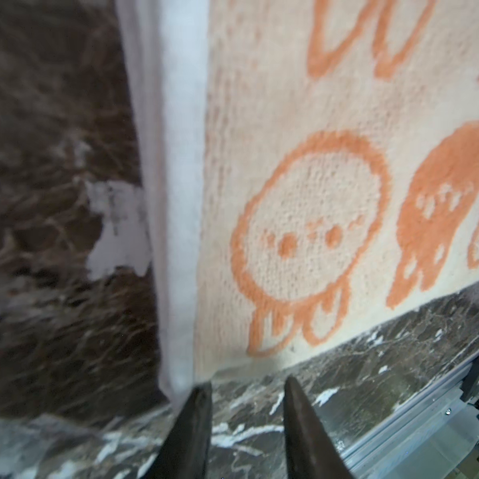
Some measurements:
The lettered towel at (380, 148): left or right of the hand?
right

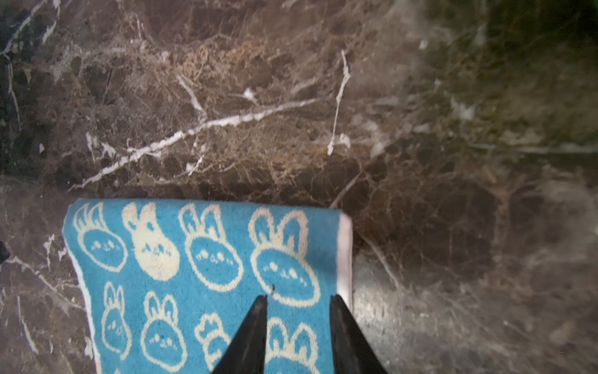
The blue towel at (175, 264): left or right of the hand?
left

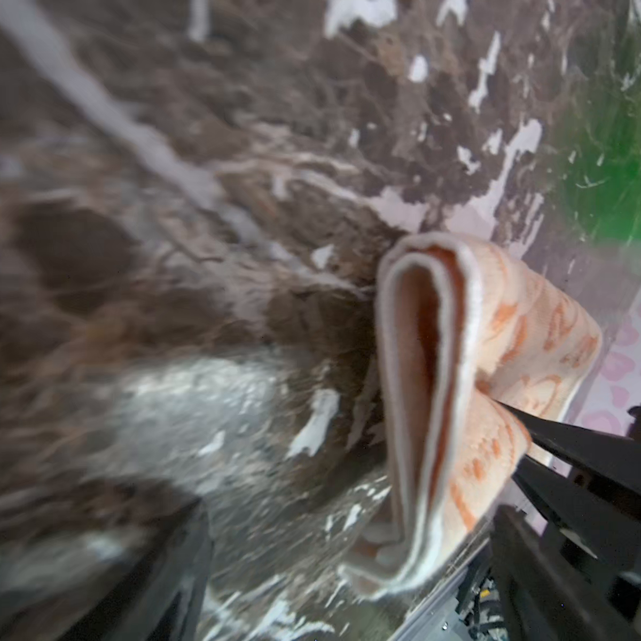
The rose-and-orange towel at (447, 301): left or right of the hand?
right

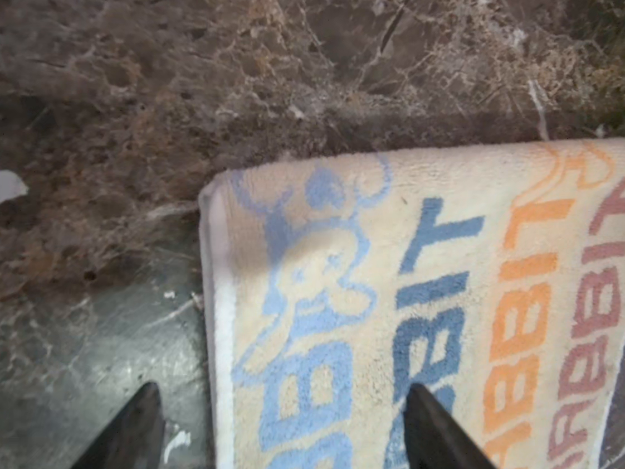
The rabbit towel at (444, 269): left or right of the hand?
right

